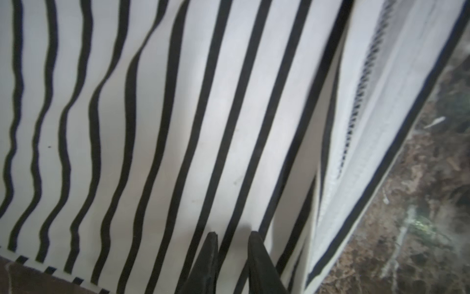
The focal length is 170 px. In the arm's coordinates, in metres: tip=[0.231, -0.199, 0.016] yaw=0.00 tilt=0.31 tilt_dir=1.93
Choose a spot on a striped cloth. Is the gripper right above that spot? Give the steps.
Striped cloth: pixel (152, 102)
Spot straight below the gripper: (233, 232)
Offset right in the picture: about -0.046 m
Offset up in the picture: about 0.074 m
Picture right, in the arm's axes = (cos(yaw), sin(yaw)) = (cos(0.00), sin(0.00)) = (1.000, 0.000)
Picture up, in the arm's axes = (-sin(yaw), cos(yaw)) = (0.000, 1.000)
Move = offset right * picture right + offset up * picture up = -0.046 * (1.000, 0.000) + 0.074 * (0.000, 1.000) = (-0.046, 0.074) m
Target = tip + move = (0.231, -0.199) + (-0.046, 0.074) = (0.185, -0.125) m
Length of the move = sqrt((-0.046)^2 + 0.074^2) = 0.087 m
Lined up (within 0.02 m)? 0.087 >= 0.02, so no
